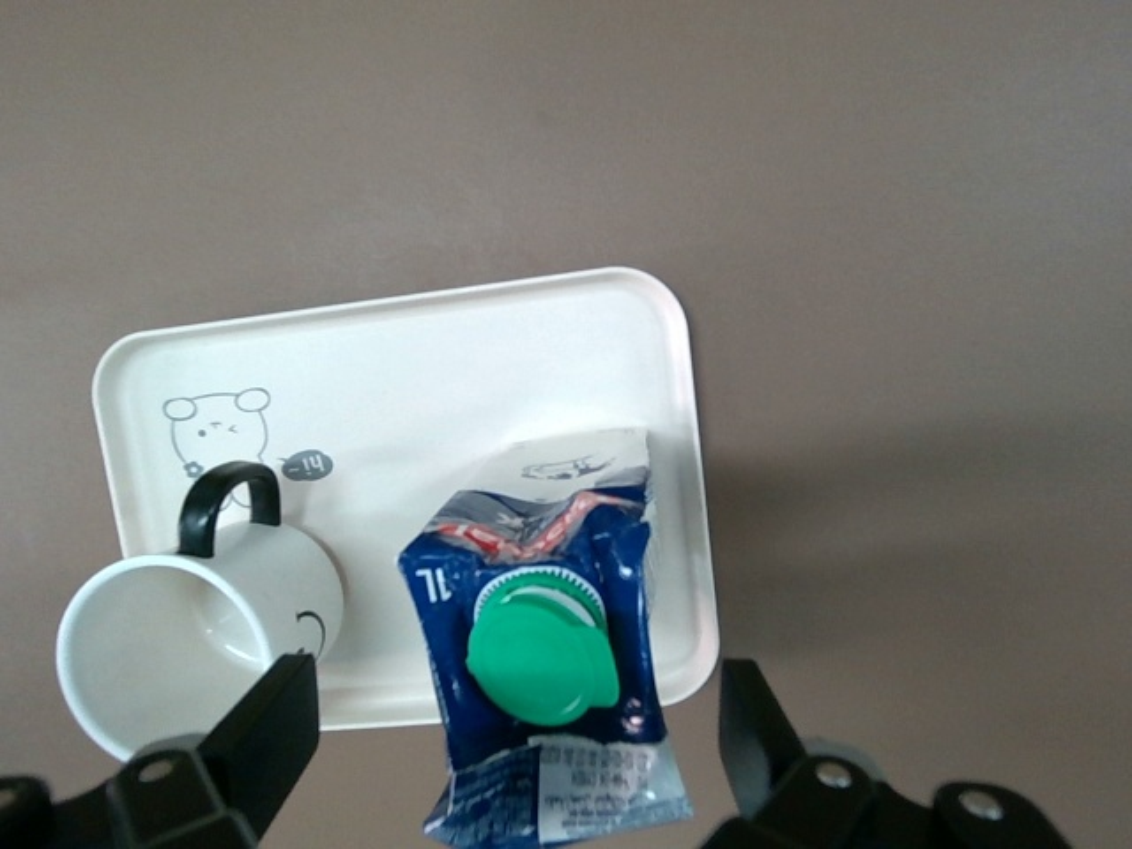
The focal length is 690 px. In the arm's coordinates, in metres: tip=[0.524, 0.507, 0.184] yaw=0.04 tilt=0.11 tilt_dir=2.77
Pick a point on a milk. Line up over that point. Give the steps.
Milk: pixel (540, 657)
Spot straight below the gripper: (525, 676)
Error right in the picture ~ 0.006 m
Error up in the picture ~ 0.012 m
Picture right, in the arm's axes = (cos(yaw), sin(yaw)) = (cos(0.04), sin(0.04)) = (0.999, 0.040)
Picture up, in the arm's axes = (-sin(yaw), cos(yaw)) = (-0.040, 0.999)
Move = error right * picture right + error up * picture up = 0.006 * (0.999, 0.040) + 0.012 * (-0.040, 0.999) = (0.006, 0.012) m
Target = tip + move = (0.524, 0.507) + (0.006, 0.012) = (0.530, 0.519) m
Distance to move = sqrt(0.006**2 + 0.012**2) = 0.013 m
Lined up to begin with (within 0.02 m)? 0.013 < 0.02, so yes
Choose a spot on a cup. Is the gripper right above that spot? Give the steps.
Cup: pixel (179, 639)
Spot straight below the gripper: (525, 676)
Error right in the picture ~ -0.204 m
Error up in the picture ~ -0.059 m (measured in the arm's xy plane; from this camera angle, the point appears above the landing spot)
Picture right, in the arm's axes = (cos(yaw), sin(yaw)) = (cos(0.04), sin(0.04)) = (0.999, 0.040)
Picture up, in the arm's axes = (-sin(yaw), cos(yaw)) = (-0.040, 0.999)
Move = error right * picture right + error up * picture up = -0.204 * (0.999, 0.040) + (-0.059) * (-0.040, 0.999) = (-0.201, -0.067) m
Target = tip + move = (0.524, 0.507) + (-0.201, -0.067) = (0.323, 0.440) m
Distance to move = sqrt((-0.201)**2 + (-0.067)**2) = 0.212 m
Lined up (within 0.02 m)? 0.212 >= 0.02, so no
